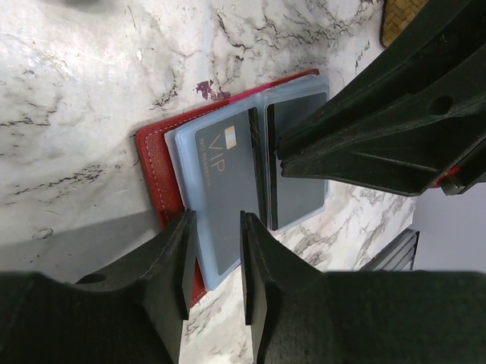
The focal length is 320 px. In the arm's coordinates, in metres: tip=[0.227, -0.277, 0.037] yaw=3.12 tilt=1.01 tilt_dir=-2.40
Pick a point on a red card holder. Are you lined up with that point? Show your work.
Red card holder: pixel (151, 147)
Spot straight below the gripper: (182, 207)
Gap right in the picture ≈ -0.021 m
Gap up in the picture ≈ 0.036 m
Picture right, in the arm's axes = (cos(yaw), sin(yaw)) = (cos(3.12), sin(3.12)) = (-1.000, 0.022)
Picture up, in the arm's axes = (-sin(yaw), cos(yaw)) = (-0.022, -1.000)
Move = gap right × picture right + gap up × picture up = -0.021 × (-1.000, 0.022) + 0.036 × (-0.022, -1.000) = (0.020, -0.036) m
New position = tip + move = (0.227, -0.277) + (0.020, -0.036) = (0.247, -0.313) m
Distance to move = √(0.020² + (-0.036)²) = 0.041 m
Lined up (within 0.02 m)? 0.041 ≥ 0.02, so no
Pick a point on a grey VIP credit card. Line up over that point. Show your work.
Grey VIP credit card: pixel (226, 153)
Spot straight below the gripper: (182, 207)
Gap right in the picture ≈ 0.020 m
Gap up in the picture ≈ 0.027 m
Picture right, in the arm's axes = (cos(yaw), sin(yaw)) = (cos(3.12), sin(3.12)) = (-1.000, 0.022)
Picture up, in the arm's axes = (-sin(yaw), cos(yaw)) = (-0.022, -1.000)
Move = gap right × picture right + gap up × picture up = 0.020 × (-1.000, 0.022) + 0.027 × (-0.022, -1.000) = (-0.021, -0.027) m
New position = tip + move = (0.227, -0.277) + (-0.021, -0.027) = (0.206, -0.304) m
Distance to move = √((-0.021)² + (-0.027)²) = 0.034 m
Lined up before the move (within 0.02 m)? 0.034 ≥ 0.02, so no
